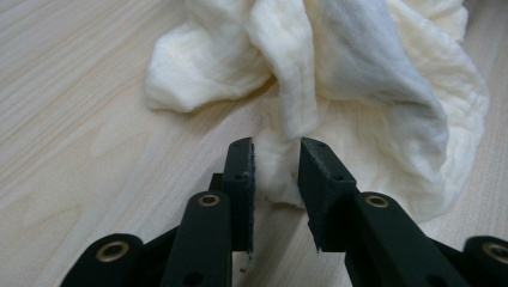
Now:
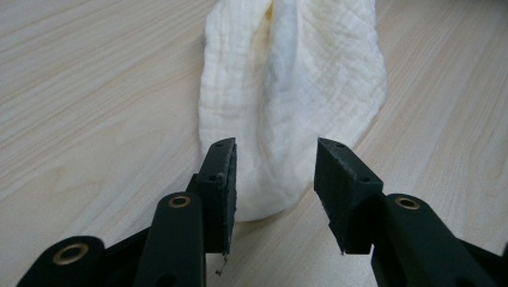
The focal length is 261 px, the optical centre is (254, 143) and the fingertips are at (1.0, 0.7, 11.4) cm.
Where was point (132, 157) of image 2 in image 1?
[112, 171]
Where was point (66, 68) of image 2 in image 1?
[22, 74]
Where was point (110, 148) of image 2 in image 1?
[85, 164]
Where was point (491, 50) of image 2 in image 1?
out of view
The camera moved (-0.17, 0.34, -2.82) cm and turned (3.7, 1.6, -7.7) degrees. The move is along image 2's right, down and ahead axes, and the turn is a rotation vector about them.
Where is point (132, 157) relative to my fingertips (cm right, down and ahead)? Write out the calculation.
In image 1: (112, 171)
Lens distortion: small
Without the rotation = (112, 171) rotated by (-3.7, -1.6, 7.7) degrees = (98, 168)
Disparity in x = 98 - 132 = -34 px
Pixels from centre = 98 - 254 = -156 px
Depth = (focal length * move right - pixels from centre * move ahead) / disparity = (261 * (-0.17) - (-156) * (-2.82)) / (-34) = (-44.37 - 439.92) / (-34) = -484.29 / (-34) = 14.2 cm
Right of the camera = (x - centre x) * depth / focal length = (132 - 254) * 14.2 / 261 = -6.6 cm
Down from the camera = (y - centre y) * depth / focal length = (157 - 143) * 14.2 / 261 = 0.8 cm
From the fingertips = (right, down, depth) - fingertips = (-6.6, 0.8, 14.2) - (1.0, 0.7, 11.4) = (-7.6, 0.1, 2.8) cm
Would closing now pinch that exact spot? no
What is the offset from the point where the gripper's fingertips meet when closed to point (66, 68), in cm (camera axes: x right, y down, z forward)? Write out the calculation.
In image 1: (22, 74)
Lens distortion: small
Without the rotation = (22, 74) rotated by (-3.7, -1.6, 7.7) degrees = (24, 59)
Disparity in x = 24 - 66 = -42 px
Pixels from centre = 24 - 254 = -230 px
Depth = (focal length * move right - pixels from centre * move ahead) / disparity = (261 * (-0.17) - (-230) * (-2.82)) / (-42) = (-44.37 - 648.6) / (-42) = -692.97 / (-42) = 16.5 cm
Right of the camera = (x - centre x) * depth / focal length = (66 - 254) * 16.5 / 261 = -11.9 cm
Down from the camera = (y - centre y) * depth / focal length = (68 - 143) * 16.5 / 261 = -4.7 cm
From the fingertips = (right, down, depth) - fingertips = (-11.9, -4.7, 16.5) - (1.0, 0.7, 11.4) = (-12.9, -5.4, 5.1) cm
Would closing now pinch that exact spot? no
